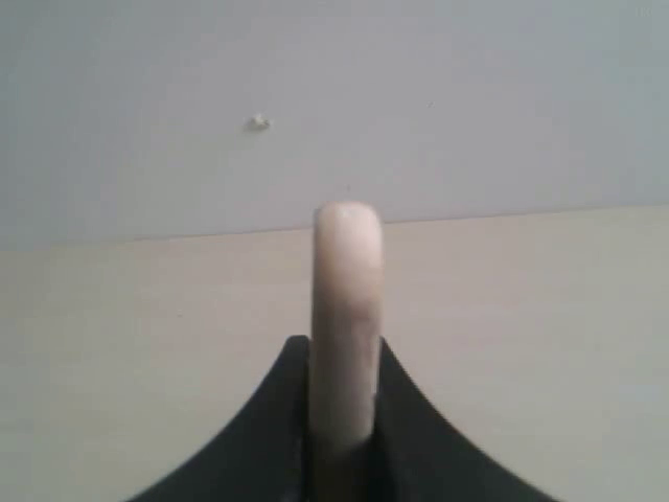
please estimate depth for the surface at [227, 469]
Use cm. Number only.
6.8
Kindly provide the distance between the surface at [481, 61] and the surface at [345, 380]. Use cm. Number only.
45.1
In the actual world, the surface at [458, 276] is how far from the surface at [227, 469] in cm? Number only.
40.5
